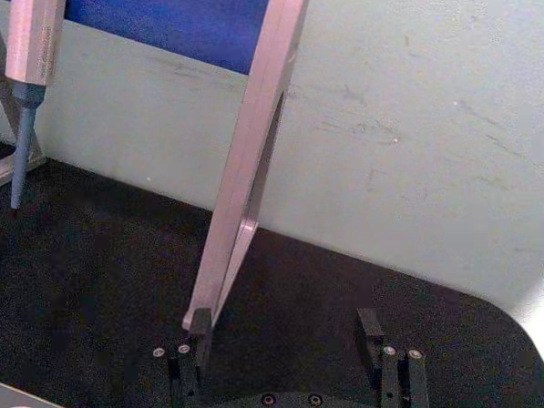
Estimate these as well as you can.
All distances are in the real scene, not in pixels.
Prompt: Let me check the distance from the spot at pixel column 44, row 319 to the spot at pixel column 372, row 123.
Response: It's about 0.345 m.

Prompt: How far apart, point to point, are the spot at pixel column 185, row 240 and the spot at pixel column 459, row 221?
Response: It's about 0.309 m.

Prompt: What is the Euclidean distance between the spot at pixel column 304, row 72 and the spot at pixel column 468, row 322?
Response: ~0.327 m

